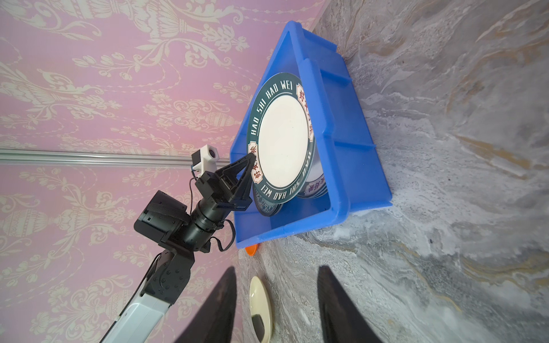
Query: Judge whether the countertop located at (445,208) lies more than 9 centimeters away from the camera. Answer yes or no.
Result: Yes
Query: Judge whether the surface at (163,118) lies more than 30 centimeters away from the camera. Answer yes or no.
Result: Yes
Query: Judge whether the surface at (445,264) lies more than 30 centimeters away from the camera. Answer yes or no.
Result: No
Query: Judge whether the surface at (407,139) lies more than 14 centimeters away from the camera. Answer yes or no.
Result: Yes
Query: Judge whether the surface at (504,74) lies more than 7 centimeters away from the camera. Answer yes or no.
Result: Yes
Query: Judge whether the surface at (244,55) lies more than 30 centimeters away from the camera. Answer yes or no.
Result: Yes
